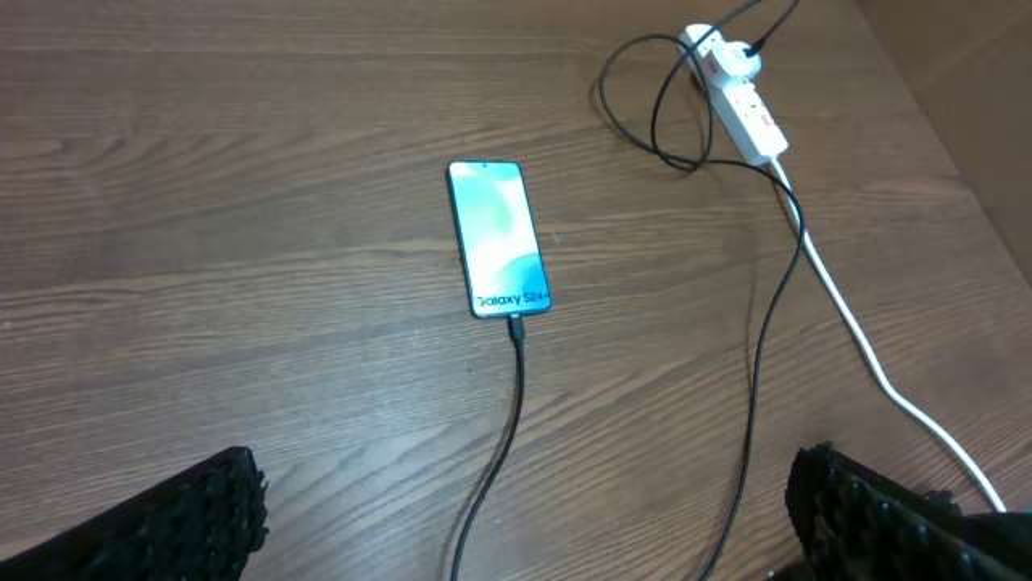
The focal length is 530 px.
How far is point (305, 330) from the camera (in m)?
0.409
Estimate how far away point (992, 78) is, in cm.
77.9
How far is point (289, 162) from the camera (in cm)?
45.6
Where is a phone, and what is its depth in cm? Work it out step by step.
Pixel: (507, 281)
Edges: (459, 244), (534, 230)
Span in pixels = sqrt((534 - 459)^2 + (244 - 230)^2) = 76 px
Actual span: about 7.5 cm
Distance from the camera = focal length * actual span / span in pixels = 530 * 7.5 / 76 = 52.3 cm
